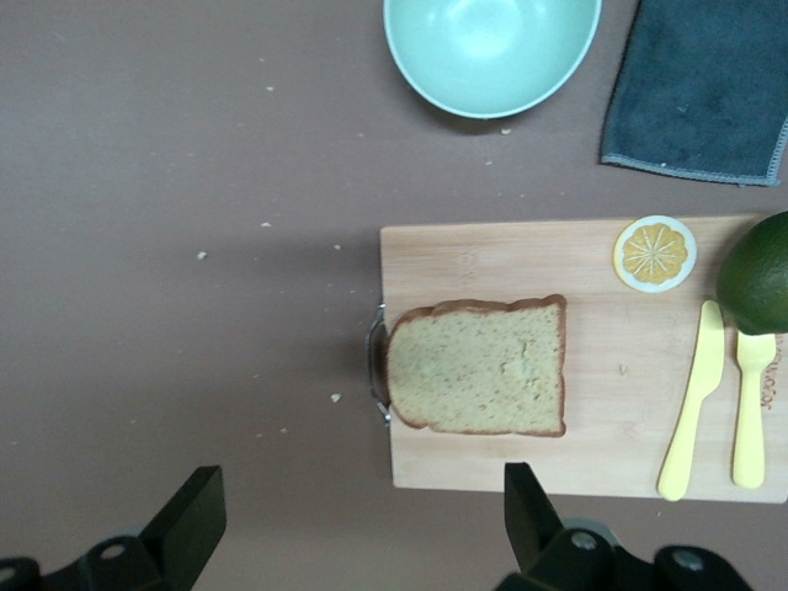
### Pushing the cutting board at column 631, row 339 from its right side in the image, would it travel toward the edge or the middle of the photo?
The middle.

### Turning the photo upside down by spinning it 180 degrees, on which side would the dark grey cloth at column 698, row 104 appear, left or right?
Left.

